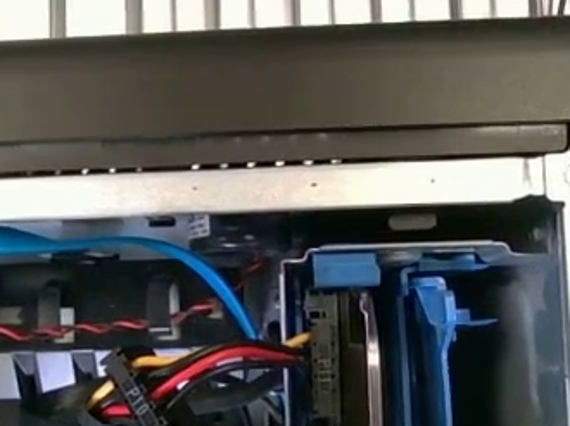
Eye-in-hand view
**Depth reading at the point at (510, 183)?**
164 mm

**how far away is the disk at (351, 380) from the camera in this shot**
177 mm

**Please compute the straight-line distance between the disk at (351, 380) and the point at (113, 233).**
77 mm

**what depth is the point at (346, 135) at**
166 mm

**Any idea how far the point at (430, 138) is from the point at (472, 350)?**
83 mm

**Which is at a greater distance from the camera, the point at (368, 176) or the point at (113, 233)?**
the point at (113, 233)

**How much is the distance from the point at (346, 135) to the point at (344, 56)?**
19 mm

